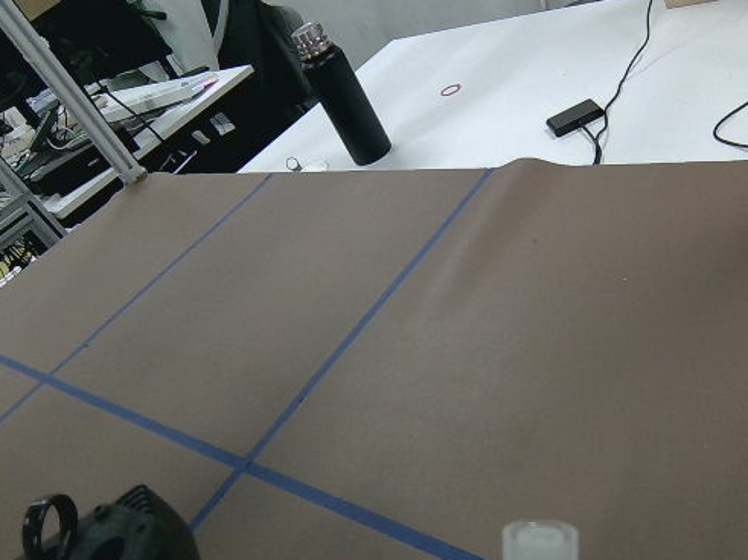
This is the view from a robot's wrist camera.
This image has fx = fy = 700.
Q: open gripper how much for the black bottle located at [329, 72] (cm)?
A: About 6.5 cm
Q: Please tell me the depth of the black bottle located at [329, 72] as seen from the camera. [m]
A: About 1.083 m
